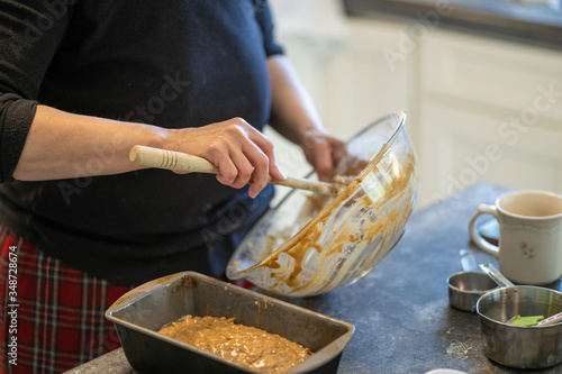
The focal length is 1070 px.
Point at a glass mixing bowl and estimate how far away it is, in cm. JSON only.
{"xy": [338, 221], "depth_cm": 119.2}
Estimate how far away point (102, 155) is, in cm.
121.5
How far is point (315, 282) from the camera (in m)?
1.239
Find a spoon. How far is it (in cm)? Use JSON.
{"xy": [208, 167], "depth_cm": 118.4}
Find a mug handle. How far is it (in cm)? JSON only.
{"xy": [477, 234], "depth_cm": 139.1}
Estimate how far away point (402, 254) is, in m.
1.430
